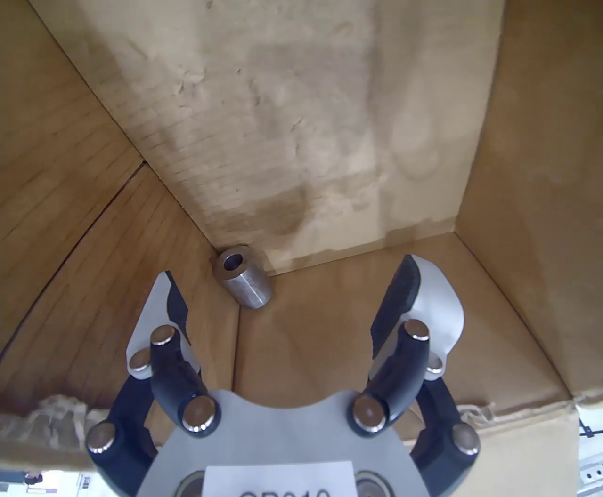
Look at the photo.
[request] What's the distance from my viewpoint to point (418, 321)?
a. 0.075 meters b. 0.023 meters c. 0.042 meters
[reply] a
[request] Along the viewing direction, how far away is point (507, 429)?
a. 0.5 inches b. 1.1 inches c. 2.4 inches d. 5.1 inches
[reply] d
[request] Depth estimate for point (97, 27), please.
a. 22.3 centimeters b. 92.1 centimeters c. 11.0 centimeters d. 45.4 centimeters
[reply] c
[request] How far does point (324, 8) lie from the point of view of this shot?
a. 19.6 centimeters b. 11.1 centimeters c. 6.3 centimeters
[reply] b
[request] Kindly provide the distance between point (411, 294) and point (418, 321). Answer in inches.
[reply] 0.4 inches
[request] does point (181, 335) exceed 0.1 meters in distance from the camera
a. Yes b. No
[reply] b
